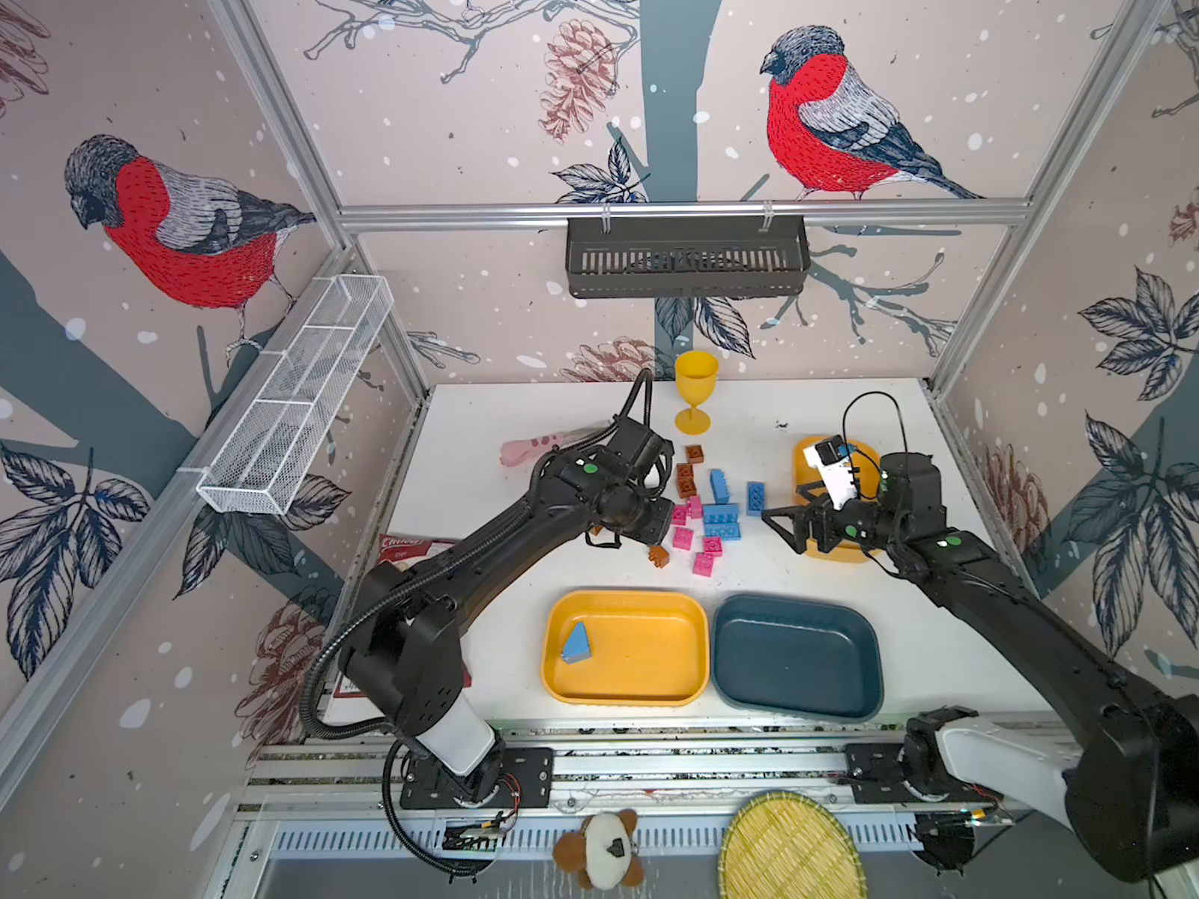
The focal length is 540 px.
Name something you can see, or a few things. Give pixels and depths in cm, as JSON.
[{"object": "blue lego brick slanted", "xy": [577, 648], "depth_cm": 84.4}, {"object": "blue lego brick upright", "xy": [720, 484], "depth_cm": 105.6}, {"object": "dark teal tray", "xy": [782, 657], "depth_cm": 84.6}, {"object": "pink lego brick", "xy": [702, 565], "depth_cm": 94.3}, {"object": "pink lego brick", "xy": [683, 538], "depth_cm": 97.6}]
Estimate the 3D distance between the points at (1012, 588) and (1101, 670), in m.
0.098
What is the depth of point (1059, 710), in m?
0.466
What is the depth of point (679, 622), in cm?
87.8
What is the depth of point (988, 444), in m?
1.115
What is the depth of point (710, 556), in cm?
95.1
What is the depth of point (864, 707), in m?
0.796
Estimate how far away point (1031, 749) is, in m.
0.531
